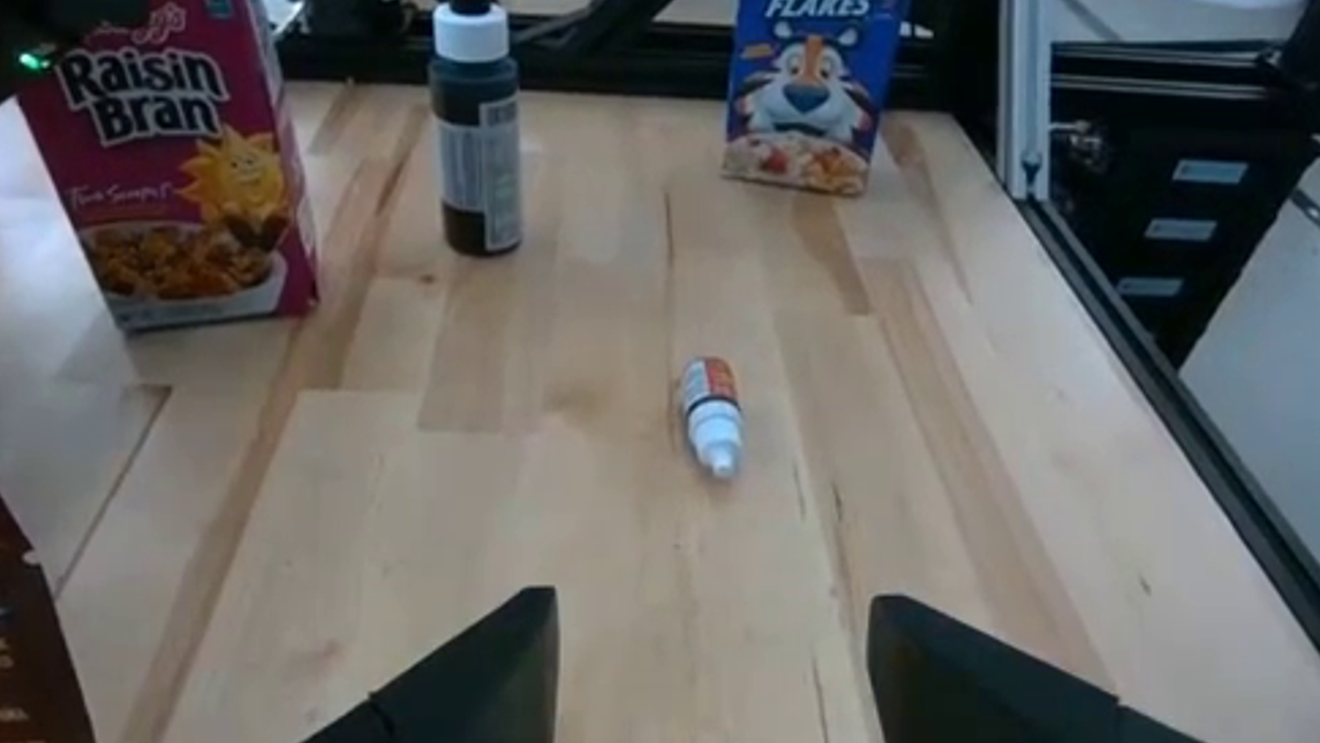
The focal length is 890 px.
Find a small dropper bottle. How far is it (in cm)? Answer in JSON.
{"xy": [703, 415], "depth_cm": 29.3}
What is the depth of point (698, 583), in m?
0.261
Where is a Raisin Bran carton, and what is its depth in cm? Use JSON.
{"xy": [161, 142], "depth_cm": 28.6}
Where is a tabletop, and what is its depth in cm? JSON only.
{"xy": [578, 493], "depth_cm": 28.4}
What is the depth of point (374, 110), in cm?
48.3
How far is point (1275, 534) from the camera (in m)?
0.289
